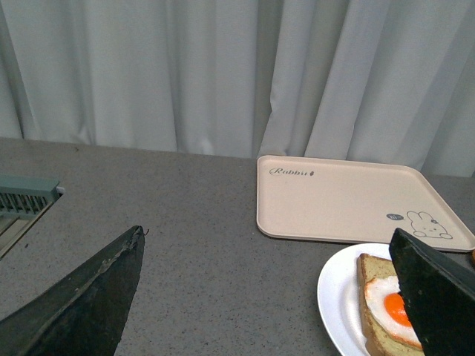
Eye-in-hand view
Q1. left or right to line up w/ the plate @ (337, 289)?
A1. right

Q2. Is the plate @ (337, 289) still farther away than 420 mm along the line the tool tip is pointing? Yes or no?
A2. No.

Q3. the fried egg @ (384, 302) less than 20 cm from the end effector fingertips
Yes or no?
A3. No.

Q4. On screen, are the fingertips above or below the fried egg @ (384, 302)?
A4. Above.

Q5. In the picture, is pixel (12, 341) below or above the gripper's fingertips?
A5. Below.

